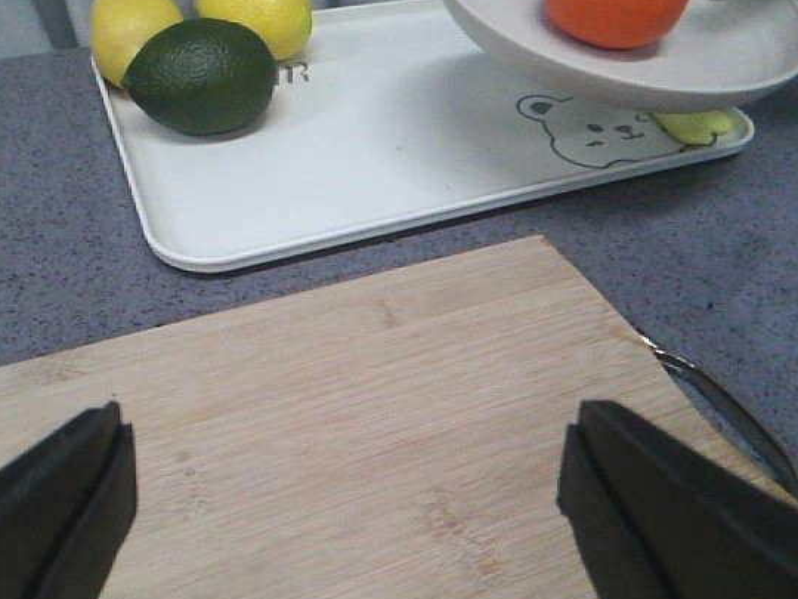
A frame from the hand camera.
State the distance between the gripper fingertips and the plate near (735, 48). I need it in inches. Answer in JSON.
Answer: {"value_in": 15.0}
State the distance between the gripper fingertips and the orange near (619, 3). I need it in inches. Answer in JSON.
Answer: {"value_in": 12.5}
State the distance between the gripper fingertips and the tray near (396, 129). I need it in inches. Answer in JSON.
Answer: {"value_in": 14.3}
